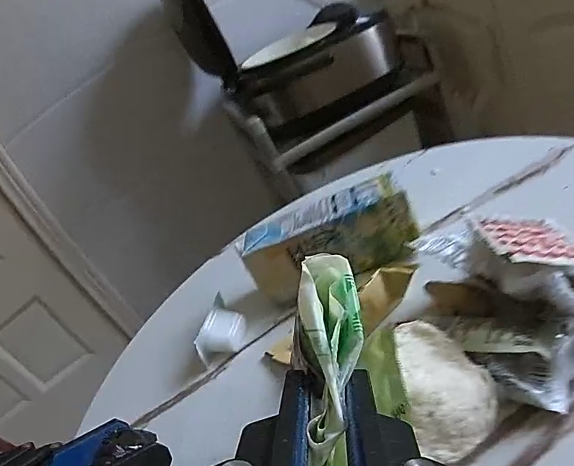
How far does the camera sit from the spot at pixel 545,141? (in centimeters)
34.0 cm
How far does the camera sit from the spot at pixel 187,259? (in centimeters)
126.2 cm
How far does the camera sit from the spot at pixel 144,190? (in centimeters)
114.6 cm
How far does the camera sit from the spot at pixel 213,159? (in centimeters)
117.0 cm
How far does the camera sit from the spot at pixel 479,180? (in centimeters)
34.1 cm
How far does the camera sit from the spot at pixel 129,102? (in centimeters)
104.1 cm
